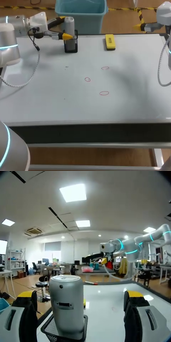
(1) Tell me the distance between the camera and the probe located at (66, 304). Answer in m.
Solution: 0.08 m
(2) How far does the surface at (64, 241) lie from the point of view of this shot? Answer in m.
Solution: 5.10 m
(3) How far is the surface at (25, 244) from me, looking through this camera? Answer in m.
Solution: 3.80 m
(4) Depth estimate for the surface at (62, 236), please. Answer in m.
Solution: 4.40 m
(5) how far away is the surface at (110, 298) from the camera in this shot
Answer in m.
Solution: 0.37 m
(6) Estimate how far from the lens the surface at (33, 278) is. Answer in m.
Solution: 3.23 m
(7) what is distance of the surface at (60, 276) to the camera
Answer in m.
Solution: 0.10 m
(8) Give the depth of the surface at (95, 317) relative to the camera. Answer in m.
Solution: 0.22 m
